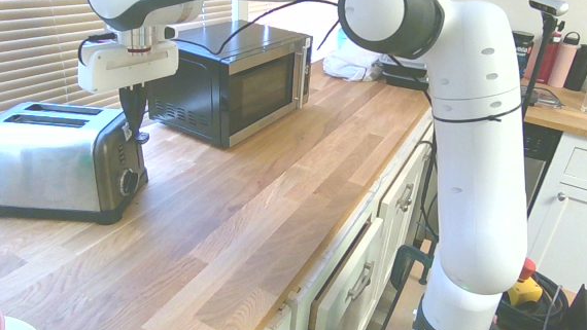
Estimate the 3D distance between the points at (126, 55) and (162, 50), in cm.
8.6
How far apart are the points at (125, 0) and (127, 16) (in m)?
0.024
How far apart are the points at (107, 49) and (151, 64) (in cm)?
10.2
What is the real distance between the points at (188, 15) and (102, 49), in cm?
15.4
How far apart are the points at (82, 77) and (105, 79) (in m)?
0.033
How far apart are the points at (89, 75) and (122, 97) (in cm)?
10.4
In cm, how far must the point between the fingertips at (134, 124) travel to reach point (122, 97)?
6.6
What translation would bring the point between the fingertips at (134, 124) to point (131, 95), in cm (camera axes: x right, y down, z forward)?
1.6, -5.5, -4.5
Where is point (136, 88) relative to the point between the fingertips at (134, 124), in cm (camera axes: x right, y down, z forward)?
2.3, -6.8, -3.9
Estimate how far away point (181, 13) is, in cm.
65.9
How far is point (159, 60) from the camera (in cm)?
79.6
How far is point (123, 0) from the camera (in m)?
0.562
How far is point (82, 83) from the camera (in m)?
0.686
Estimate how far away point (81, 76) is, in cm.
68.2
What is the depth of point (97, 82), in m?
0.688
